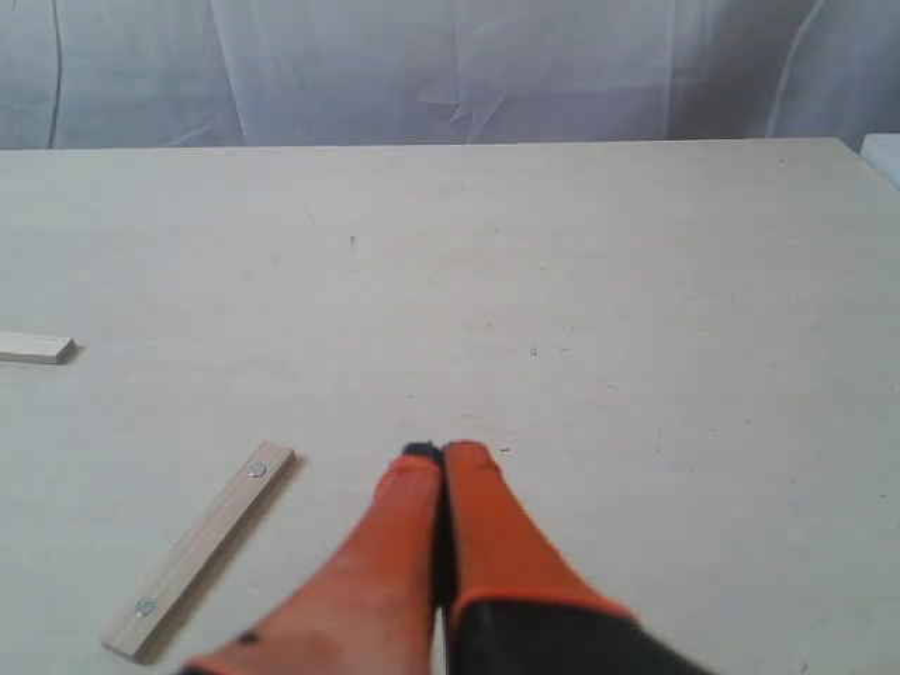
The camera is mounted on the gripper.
1. How far from the tips of my gripper is the two-holed stick, in metres? Reply in plain English.
approx 0.225 m
